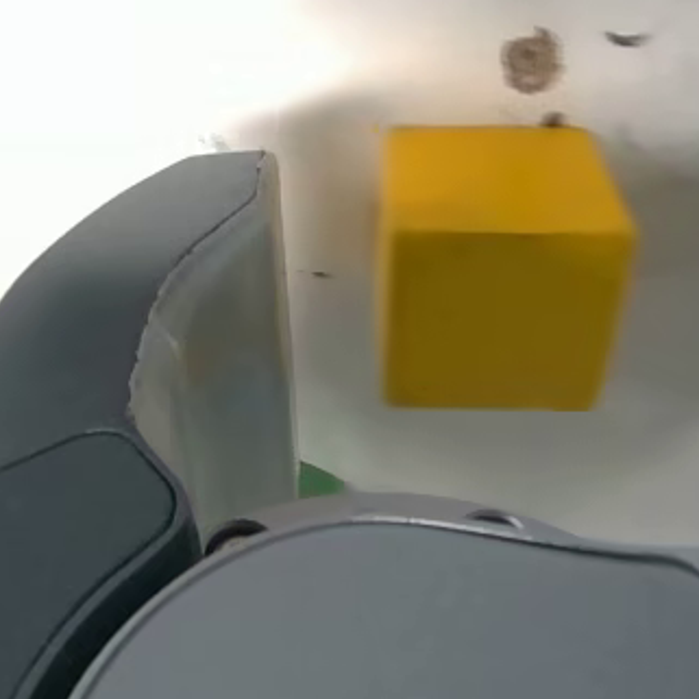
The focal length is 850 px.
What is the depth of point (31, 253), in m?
0.20
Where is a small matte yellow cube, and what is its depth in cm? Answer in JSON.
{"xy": [504, 286], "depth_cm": 14.1}
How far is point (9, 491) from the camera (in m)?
0.07
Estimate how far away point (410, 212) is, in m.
0.14
